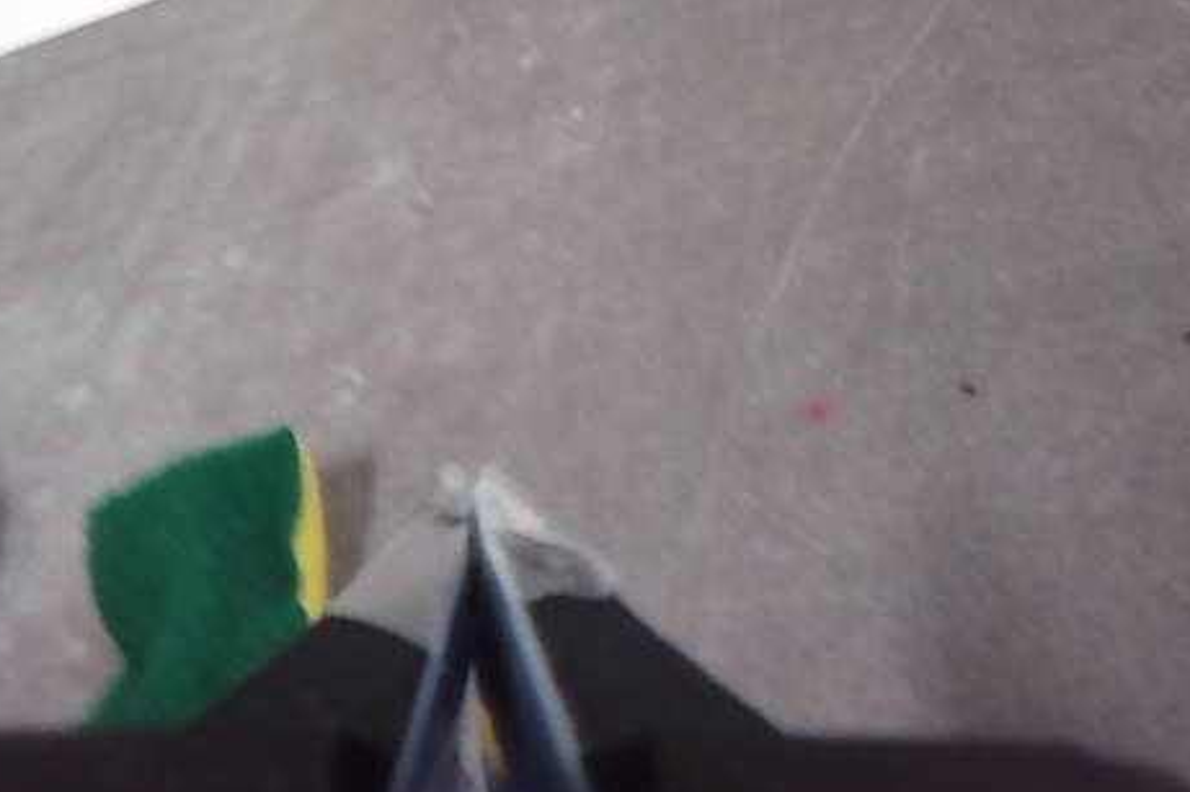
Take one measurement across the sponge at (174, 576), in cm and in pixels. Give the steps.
Physical size: about 6.6 cm
Opposite edges: (91, 576), (326, 576)
Size in pixels = 326 - 91 = 235 px
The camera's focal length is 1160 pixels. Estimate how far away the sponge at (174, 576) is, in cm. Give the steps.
Distance from the camera = focal length * physical size / size in pixels = 1160 * 6.6 / 235 = 32.6 cm
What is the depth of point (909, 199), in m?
0.357
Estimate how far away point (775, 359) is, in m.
0.329
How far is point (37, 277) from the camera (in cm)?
55.0
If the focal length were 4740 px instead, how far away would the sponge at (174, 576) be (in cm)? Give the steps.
Distance from the camera = focal length * physical size / size in pixels = 4740 * 6.6 / 235 = 133.1 cm
